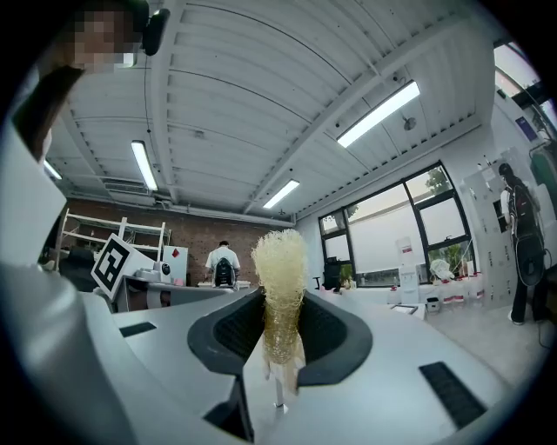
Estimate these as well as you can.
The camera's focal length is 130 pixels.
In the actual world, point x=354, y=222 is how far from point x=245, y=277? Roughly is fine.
~3.5m
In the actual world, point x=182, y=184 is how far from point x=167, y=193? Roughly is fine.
~0.6m
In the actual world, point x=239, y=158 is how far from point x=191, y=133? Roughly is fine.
~0.9m
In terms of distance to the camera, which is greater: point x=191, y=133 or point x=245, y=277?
point x=245, y=277
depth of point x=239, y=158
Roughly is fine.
~2.2m
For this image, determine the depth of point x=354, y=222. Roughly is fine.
~3.3m
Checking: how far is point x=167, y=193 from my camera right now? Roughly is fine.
~2.7m
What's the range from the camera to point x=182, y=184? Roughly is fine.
~2.6m
